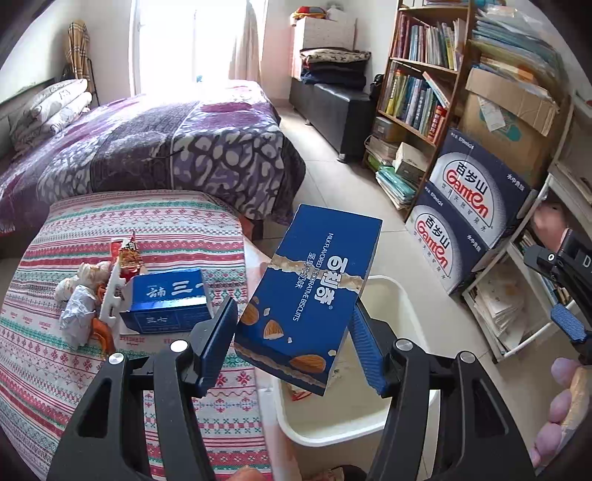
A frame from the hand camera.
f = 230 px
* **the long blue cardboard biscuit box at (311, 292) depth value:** 11.1 cm
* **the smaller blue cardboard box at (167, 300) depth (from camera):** 24.0 cm
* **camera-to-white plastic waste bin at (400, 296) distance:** 32.9 cm
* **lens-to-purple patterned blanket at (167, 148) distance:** 45.2 cm
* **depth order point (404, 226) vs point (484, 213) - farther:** Point (404, 226)
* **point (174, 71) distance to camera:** 166.1 cm
